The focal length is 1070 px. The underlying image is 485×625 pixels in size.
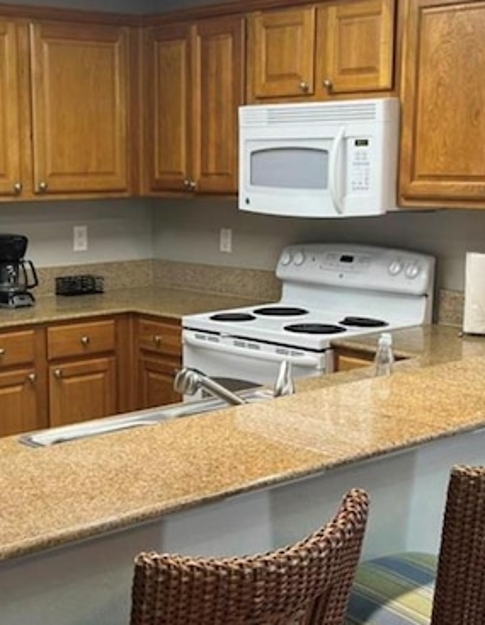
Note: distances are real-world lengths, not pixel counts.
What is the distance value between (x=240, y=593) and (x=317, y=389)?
4.39 feet

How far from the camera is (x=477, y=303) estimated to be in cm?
404

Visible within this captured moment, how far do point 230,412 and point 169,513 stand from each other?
24.8 inches

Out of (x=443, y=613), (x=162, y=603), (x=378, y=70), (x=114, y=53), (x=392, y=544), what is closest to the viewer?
(x=162, y=603)

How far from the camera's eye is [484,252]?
4.19m

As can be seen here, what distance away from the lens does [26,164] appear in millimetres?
4621

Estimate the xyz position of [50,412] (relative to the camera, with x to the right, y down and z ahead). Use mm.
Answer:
(-821, 429, 4513)

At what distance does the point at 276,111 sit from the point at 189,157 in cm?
65

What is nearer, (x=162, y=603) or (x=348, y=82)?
(x=162, y=603)

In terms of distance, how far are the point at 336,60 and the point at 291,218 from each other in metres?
0.91

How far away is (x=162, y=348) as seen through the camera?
183 inches

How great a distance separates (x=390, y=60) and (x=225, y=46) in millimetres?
873

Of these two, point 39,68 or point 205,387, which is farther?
point 39,68

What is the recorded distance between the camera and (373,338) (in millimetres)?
3949

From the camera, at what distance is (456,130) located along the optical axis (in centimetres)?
387

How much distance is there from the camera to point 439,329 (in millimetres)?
4259

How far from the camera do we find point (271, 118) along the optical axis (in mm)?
4350

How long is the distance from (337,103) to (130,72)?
4.11ft

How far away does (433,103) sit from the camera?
12.9ft

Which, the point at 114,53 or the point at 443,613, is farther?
the point at 114,53

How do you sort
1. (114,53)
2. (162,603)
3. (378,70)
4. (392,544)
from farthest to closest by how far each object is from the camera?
(114,53) → (378,70) → (392,544) → (162,603)

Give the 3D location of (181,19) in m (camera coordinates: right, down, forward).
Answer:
(-0.27, -1.28, 4.79)

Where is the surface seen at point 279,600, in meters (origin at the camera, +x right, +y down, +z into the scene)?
(0.05, 0.36, 1.33)
